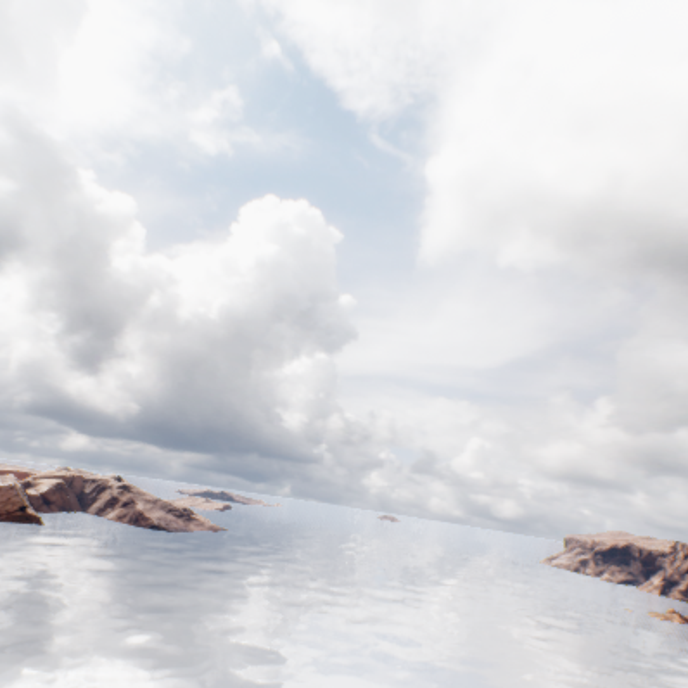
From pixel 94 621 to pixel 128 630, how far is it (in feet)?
12.9

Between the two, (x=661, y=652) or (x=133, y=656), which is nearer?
(x=133, y=656)

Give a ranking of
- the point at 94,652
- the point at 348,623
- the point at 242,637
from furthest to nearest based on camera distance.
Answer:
1. the point at 348,623
2. the point at 242,637
3. the point at 94,652

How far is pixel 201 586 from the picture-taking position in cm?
7089

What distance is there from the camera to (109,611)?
52498 mm

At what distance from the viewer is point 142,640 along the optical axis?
45.3 metres

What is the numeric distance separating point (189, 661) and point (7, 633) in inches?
618

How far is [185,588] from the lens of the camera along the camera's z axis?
68181 millimetres

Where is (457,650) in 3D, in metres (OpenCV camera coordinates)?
(12.71, 35.49, 59.66)

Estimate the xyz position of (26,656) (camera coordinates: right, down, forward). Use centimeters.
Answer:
(-2448, 2424, 3728)

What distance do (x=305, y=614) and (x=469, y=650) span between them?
64.9 feet

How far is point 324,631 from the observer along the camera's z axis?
58.4 m

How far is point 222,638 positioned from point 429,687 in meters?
20.0

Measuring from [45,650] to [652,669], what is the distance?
68.6 metres

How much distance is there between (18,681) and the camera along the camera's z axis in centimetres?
3285

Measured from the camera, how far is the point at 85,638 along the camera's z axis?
43.3 m

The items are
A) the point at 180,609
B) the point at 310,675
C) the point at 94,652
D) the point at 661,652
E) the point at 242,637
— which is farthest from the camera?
the point at 661,652

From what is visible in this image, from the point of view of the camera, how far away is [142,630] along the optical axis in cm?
4816

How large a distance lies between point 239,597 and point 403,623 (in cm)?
2198

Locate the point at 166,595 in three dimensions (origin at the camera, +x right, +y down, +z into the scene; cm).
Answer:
(-2211, 3168, 6277)

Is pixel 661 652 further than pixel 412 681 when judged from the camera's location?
Yes

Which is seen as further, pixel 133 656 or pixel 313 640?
pixel 313 640

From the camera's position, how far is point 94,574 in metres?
67.5
